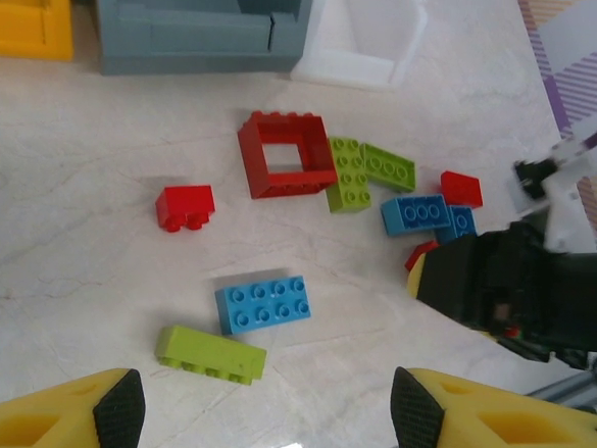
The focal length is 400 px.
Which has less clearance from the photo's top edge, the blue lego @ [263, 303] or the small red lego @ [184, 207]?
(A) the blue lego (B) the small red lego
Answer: B
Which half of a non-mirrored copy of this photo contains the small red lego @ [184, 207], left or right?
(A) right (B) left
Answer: B
